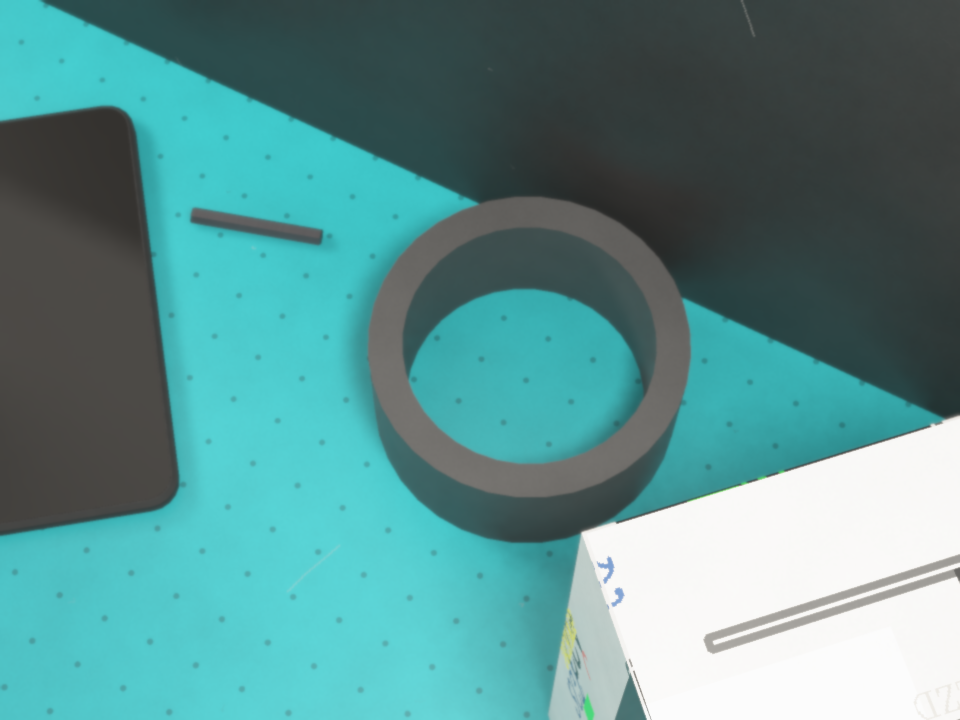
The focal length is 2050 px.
[request] At what distance from the camera does point (27, 417) appear (centimeters)?
[reply] 64
[request] Tell me the distance from the camera to point (2, 408). Report lengths in centimeters.
[reply] 64
[request] Find the depth of point (806, 430). Report lengths in centimeters.
[reply] 65
[request] I'd like the distance from the camera to point (28, 305). Report lengths in centimeters.
[reply] 66
[request] How much is the distance from point (28, 305) to point (3, 205) (centimeters)?
[reply] 4
[request] Tell me how far into the scene point (163, 141) sits, measured from the camera. Report lengths in centimeters.
[reply] 69
